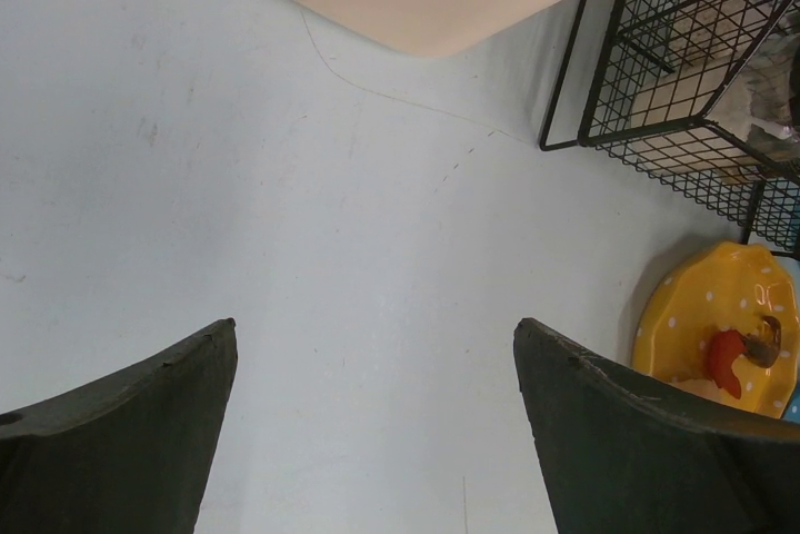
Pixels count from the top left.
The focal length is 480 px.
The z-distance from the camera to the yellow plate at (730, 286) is 0.410 m.
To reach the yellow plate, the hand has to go right.
